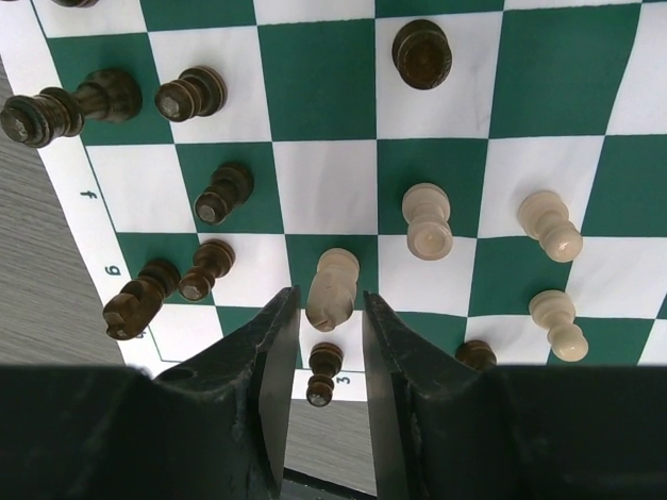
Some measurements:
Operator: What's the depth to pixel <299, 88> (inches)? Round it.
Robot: Around 5 in
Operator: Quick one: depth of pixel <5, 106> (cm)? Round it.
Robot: Around 11 cm
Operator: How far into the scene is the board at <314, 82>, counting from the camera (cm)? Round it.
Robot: Around 14 cm
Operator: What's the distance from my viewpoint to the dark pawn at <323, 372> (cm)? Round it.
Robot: Around 18 cm
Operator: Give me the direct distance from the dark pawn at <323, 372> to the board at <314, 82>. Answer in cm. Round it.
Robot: Around 12 cm
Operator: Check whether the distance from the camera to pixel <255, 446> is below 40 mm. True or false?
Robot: False
